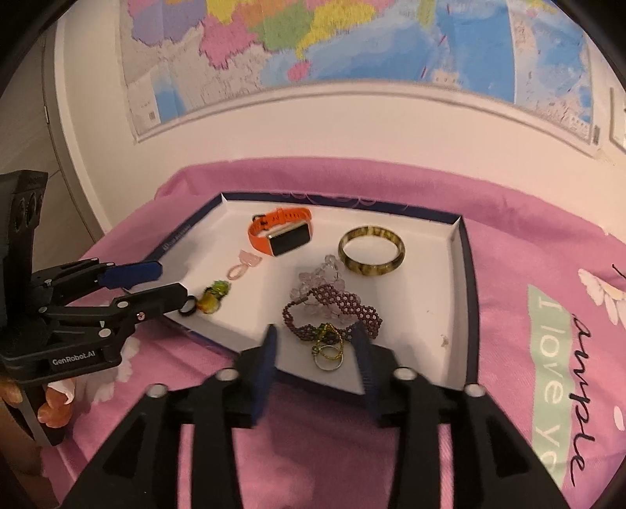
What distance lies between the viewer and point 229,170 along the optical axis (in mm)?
379

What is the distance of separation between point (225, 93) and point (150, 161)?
0.342 metres

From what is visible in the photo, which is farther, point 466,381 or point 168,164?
point 168,164

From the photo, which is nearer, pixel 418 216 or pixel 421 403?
pixel 421 403

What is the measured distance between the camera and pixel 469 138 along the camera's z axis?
21.6 centimetres

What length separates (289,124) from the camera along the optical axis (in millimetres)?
306

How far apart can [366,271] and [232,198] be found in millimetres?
210

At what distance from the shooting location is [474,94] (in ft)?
0.571

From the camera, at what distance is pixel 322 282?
0.179 meters

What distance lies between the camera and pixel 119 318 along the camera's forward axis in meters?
0.101

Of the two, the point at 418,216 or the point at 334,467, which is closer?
the point at 334,467

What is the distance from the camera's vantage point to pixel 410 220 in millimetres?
227

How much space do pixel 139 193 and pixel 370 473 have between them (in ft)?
2.847

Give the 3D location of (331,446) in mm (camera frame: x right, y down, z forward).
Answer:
(10, 99, 109)

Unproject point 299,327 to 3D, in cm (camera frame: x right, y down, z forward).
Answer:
(-1.1, 4.0, 17.0)

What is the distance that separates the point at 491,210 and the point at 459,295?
16.0 cm

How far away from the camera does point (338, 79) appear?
0.765 ft
